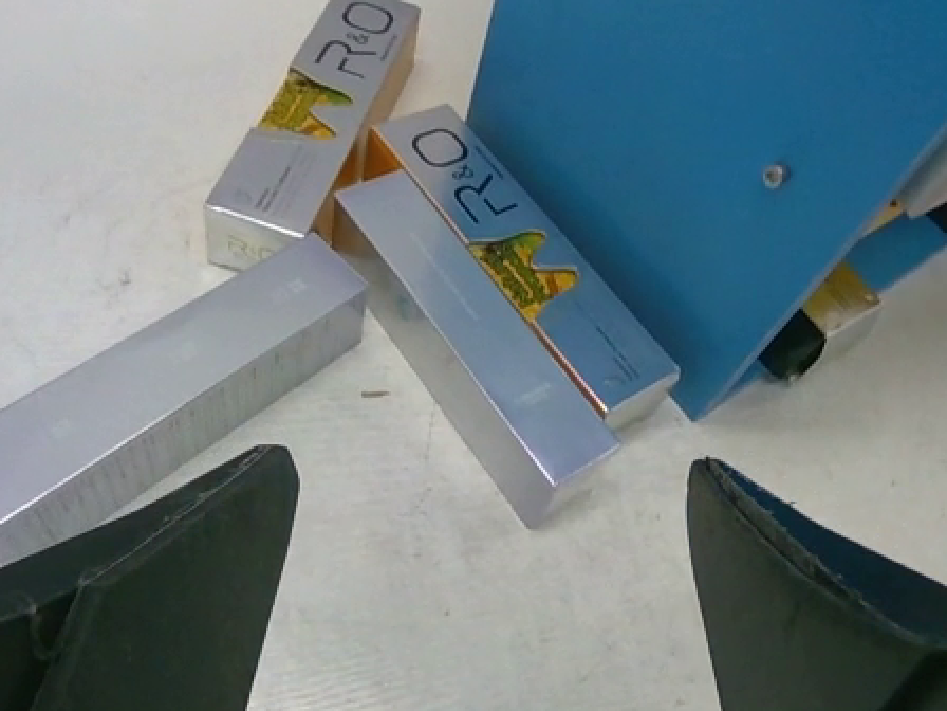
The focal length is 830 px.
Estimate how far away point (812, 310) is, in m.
0.394
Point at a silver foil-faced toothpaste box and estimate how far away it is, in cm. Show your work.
Location: (269, 199)
Endpoints: (269, 108), (360, 162)
Apparent size = √((360 - 269)² + (162 - 108)²) = 106 px
True size ≈ 5.1 cm
Depth = focal length · true size / apparent size = 830 · 5.1 / 106 = 39.9 cm
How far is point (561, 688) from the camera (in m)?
0.323
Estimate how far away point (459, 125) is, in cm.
42.0
